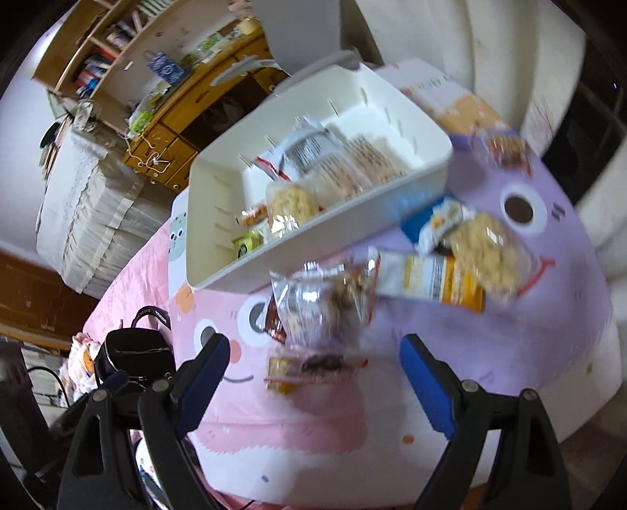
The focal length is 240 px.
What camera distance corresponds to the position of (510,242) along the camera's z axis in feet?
0.53

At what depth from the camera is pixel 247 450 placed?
0.26 meters

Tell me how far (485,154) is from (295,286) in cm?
28.6

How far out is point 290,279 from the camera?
0.762 feet

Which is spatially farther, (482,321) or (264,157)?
(264,157)

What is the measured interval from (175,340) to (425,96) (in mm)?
612

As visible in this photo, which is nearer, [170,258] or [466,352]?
[466,352]

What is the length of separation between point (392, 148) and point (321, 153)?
98 millimetres

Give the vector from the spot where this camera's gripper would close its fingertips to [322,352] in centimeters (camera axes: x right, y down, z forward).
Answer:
(0.7, 4.5, 9.8)

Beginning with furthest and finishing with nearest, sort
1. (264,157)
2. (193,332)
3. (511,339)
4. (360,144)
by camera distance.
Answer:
1. (193,332)
2. (264,157)
3. (360,144)
4. (511,339)

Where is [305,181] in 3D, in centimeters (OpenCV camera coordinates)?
(-1.1, -10.6, 27.6)

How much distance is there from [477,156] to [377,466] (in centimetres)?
38.6

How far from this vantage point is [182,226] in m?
0.46

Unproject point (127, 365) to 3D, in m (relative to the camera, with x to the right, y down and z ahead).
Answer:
(-0.487, 0.249, 0.445)

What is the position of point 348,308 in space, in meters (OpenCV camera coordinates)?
(0.032, 0.036, 0.224)

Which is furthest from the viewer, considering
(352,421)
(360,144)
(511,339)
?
(360,144)

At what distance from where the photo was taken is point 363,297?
212 millimetres

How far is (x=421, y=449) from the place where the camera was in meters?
0.18

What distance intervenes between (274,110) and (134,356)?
673mm

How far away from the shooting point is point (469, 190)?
224mm

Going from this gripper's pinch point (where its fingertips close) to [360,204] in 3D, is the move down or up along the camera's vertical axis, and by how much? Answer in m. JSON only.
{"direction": "up", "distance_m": 0.091}

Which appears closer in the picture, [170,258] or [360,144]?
[360,144]

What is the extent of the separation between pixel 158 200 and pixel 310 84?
1.39m

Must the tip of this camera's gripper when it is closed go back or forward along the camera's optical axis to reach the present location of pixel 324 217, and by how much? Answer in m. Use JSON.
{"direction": "forward", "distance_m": 0.068}

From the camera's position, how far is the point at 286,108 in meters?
0.31

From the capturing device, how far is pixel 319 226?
0.679 ft

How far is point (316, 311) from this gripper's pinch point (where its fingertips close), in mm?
81
